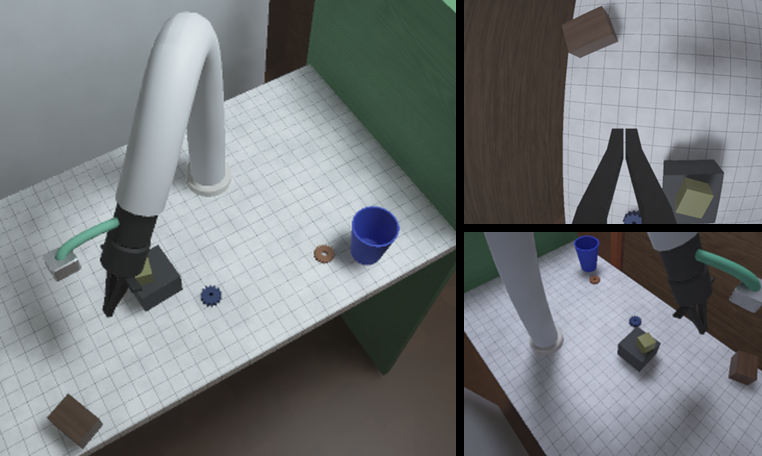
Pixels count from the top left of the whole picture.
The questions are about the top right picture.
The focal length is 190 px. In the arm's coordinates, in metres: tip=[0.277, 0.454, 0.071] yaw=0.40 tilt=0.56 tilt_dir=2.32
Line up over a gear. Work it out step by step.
Gear: pixel (633, 220)
Spot straight below the gripper: (644, 115)
Offset right in the image ~ -0.011 m
Offset up in the image ~ -0.170 m
Image right, in the arm's axes = (cos(yaw), sin(yaw)) = (cos(0.40), sin(0.40)) = (0.921, 0.389)
Image up, in the arm's axes = (-sin(yaw), cos(yaw)) = (-0.389, 0.921)
Move = offset right * image right + offset up * image up = -0.011 * (0.921, 0.389) + (-0.170) * (-0.389, 0.921) = (0.056, -0.161) m
New position = tip + move = (0.277, 0.454) + (0.056, -0.161) = (0.333, 0.293) m
Length of the move = sqrt(0.056**2 + (-0.161)**2) = 0.170 m
Already lined up (within 0.02 m)? 0.170 >= 0.02, so no
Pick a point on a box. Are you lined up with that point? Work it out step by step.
Box: pixel (696, 173)
Spot straight below the gripper: (644, 115)
Offset right in the image ~ 0.070 m
Offset up in the image ~ -0.064 m
Image right, in the arm's axes = (cos(yaw), sin(yaw)) = (cos(0.40), sin(0.40)) = (0.921, 0.389)
Image up, in the arm's axes = (-sin(yaw), cos(yaw)) = (-0.389, 0.921)
Move = offset right * image right + offset up * image up = 0.070 * (0.921, 0.389) + (-0.064) * (-0.389, 0.921) = (0.089, -0.032) m
New position = tip + move = (0.277, 0.454) + (0.089, -0.032) = (0.366, 0.422) m
Length of the move = sqrt(0.089**2 + (-0.032)**2) = 0.095 m
Lined up (within 0.02 m)? 0.095 >= 0.02, so no
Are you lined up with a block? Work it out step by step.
Block: pixel (589, 32)
Spot straight below the gripper: (644, 115)
Offset right in the image ~ -0.071 m
Offset up in the image ~ 0.112 m
Image right, in the arm's axes = (cos(yaw), sin(yaw)) = (cos(0.40), sin(0.40)) = (0.921, 0.389)
Image up, in the arm's axes = (-sin(yaw), cos(yaw)) = (-0.389, 0.921)
Move = offset right * image right + offset up * image up = -0.071 * (0.921, 0.389) + 0.112 * (-0.389, 0.921) = (-0.109, 0.076) m
New position = tip + move = (0.277, 0.454) + (-0.109, 0.076) = (0.168, 0.530) m
Length of the move = sqrt((-0.109)**2 + 0.076**2) = 0.133 m
Lined up (within 0.02 m)? 0.133 >= 0.02, so no
